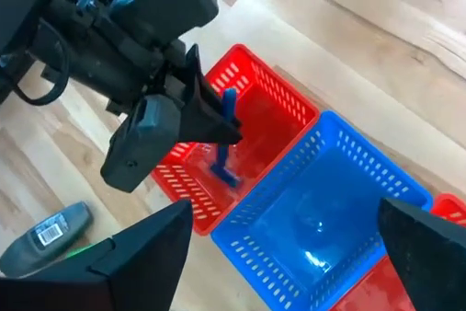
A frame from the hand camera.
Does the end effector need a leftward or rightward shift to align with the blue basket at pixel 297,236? right
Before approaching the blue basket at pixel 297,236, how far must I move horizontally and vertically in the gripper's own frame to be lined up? 0.022 metres right and 0.117 metres down
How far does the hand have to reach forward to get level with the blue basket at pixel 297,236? 0.162 metres
